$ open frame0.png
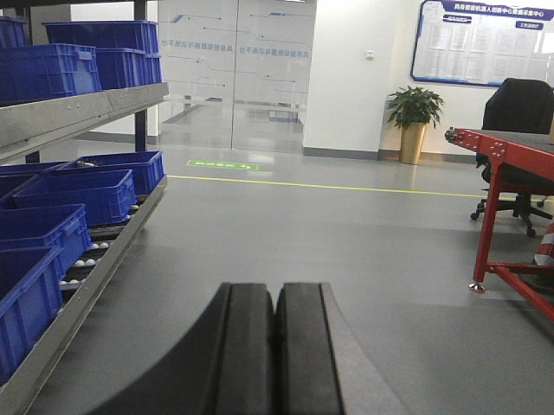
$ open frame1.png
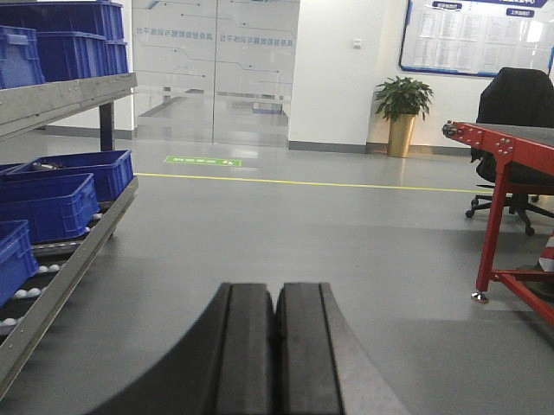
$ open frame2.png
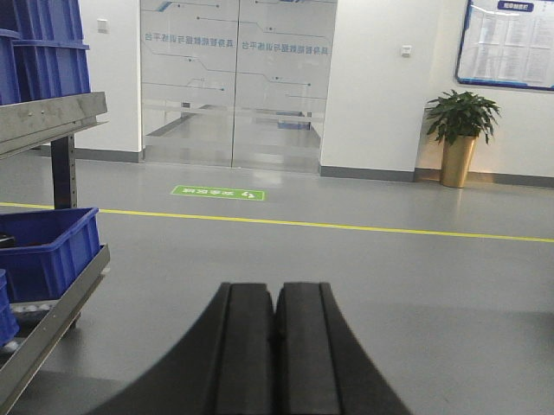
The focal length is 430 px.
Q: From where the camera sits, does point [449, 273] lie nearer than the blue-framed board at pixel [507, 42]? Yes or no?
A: Yes
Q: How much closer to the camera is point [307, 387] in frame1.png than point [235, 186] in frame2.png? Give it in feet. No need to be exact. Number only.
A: 12
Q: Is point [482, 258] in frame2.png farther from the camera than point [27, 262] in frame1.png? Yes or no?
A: Yes
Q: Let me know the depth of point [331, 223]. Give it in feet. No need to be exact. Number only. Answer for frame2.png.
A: 10
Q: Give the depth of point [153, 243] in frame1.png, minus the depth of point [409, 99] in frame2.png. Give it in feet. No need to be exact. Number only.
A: -6
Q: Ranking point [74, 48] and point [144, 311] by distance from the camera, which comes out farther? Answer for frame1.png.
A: point [144, 311]
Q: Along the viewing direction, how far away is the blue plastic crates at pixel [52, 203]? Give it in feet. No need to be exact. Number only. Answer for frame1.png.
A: 5
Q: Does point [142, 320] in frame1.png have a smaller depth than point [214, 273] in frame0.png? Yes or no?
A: Yes
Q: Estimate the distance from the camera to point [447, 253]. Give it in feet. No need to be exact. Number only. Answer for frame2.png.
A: 9
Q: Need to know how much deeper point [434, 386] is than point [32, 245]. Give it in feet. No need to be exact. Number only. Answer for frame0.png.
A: 1
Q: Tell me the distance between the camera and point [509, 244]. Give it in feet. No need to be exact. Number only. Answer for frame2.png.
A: 9
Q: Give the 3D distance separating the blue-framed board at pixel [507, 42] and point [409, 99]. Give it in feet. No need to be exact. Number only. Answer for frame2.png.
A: 4
